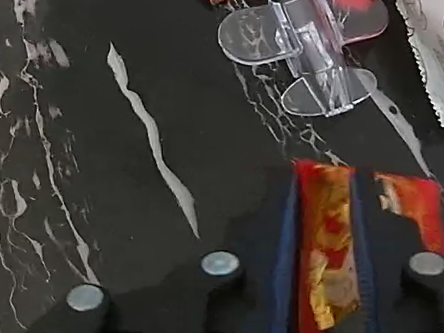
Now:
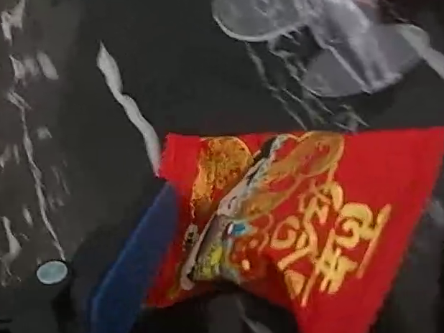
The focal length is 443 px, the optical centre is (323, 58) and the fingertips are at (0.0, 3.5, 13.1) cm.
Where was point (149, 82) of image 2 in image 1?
[150, 80]
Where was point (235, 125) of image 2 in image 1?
[223, 128]
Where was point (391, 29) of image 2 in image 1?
[350, 71]
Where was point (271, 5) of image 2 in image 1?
[257, 36]
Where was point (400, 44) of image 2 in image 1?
[355, 83]
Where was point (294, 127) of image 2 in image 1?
[269, 137]
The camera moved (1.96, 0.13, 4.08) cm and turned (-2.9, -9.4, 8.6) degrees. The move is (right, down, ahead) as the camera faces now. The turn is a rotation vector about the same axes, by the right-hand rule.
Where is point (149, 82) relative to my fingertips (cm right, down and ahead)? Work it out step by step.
Same point in image 1: (150, 80)
Lens distortion: noticeable, but triangulation still works here
Corrected for the turn = (150, 80) rotated by (2.9, 9.4, -8.6) degrees = (233, 76)
Parallax in x = 233 - 149 = 84 px
Pixels from centre = 233 - 323 = -90 px
Depth = (focal length × move right - pixels from centre × move ahead) / parallax = (443 × 1.96 - (-90) × 4.08) / 84 = (868.28 - (-367.2)) / 84 = 1235.48 / 84 = 14.7 cm
Right of the camera ≈ -6.1 cm
Down from the camera ≈ 0.8 cm
Offset = (right, down, depth) - fingertips = (-6.1, 0.8, 14.7) - (0.0, 3.5, 13.1) = (-6.1, -2.7, 1.6) cm
Between the fingers? no
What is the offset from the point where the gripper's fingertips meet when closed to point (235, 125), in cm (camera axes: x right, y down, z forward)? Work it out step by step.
Same point in image 1: (223, 128)
Lens distortion: small
Corrected for the turn = (223, 128) rotated by (2.9, 9.4, -8.6) degrees = (307, 112)
Parallax in x = 307 - 235 = 72 px
Pixels from centre = 307 - 323 = -16 px
Depth = (focal length × move right - pixels from centre × move ahead) / parallax = (443 × 1.96 - (-16) × 4.08) / 72 = (868.28 - (-65.28)) / 72 = 933.56 / 72 = 13.0 cm
Right of the camera = (x - centre x) × depth / focal length = (235 - 323) × 13.0 / 443 = -2.6 cm
Down from the camera = (y - centre y) × depth / focal length = (125 - 58) × 13.0 / 443 = 2.0 cm
Offset = (right, down, depth) - fingertips = (-2.6, 2.0, 13.0) - (0.0, 3.5, 13.1) = (-2.6, -1.5, -0.1) cm
Between the fingers? maybe
